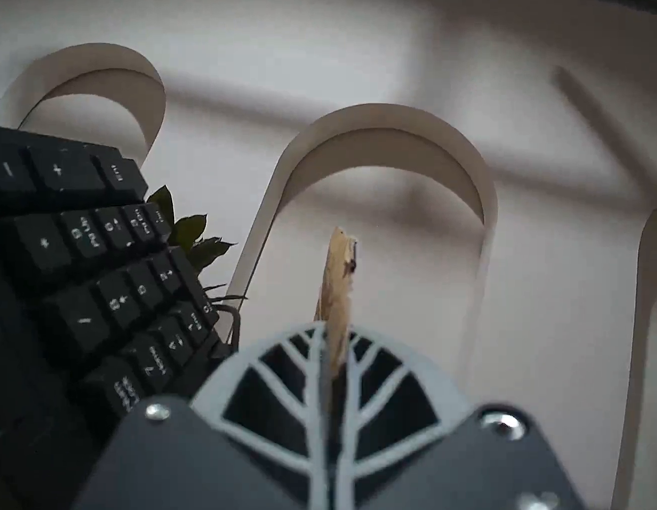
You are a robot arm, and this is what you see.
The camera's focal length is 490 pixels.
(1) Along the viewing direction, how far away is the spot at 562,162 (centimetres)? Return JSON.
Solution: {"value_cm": 170}
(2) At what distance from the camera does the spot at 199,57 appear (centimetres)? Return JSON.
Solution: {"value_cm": 192}
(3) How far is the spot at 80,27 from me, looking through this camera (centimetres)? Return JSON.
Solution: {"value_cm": 201}
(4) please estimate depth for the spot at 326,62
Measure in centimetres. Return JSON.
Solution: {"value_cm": 188}
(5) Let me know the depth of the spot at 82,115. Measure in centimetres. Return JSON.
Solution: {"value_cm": 208}
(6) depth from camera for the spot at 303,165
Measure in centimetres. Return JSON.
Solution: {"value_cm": 196}
